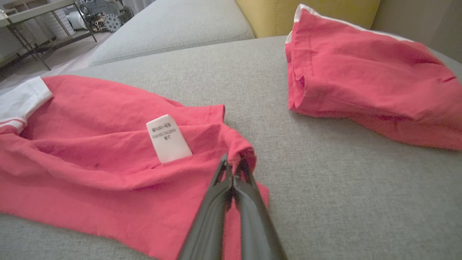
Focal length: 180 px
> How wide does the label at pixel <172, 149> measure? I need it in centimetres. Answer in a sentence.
The width of the label at pixel <172, 149> is 2.2cm.
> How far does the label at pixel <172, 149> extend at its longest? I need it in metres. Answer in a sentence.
The span of the label at pixel <172, 149> along its longest direction is 0.033m.
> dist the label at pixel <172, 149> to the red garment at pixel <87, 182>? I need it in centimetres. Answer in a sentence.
The distance from the label at pixel <172, 149> to the red garment at pixel <87, 182> is 7.2cm.
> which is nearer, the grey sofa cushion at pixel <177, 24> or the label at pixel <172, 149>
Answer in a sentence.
The nearer to the camera, of the grey sofa cushion at pixel <177, 24> and the label at pixel <172, 149>, is the label.
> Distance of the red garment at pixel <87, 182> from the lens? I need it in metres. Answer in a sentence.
The depth of the red garment at pixel <87, 182> is 0.134m.
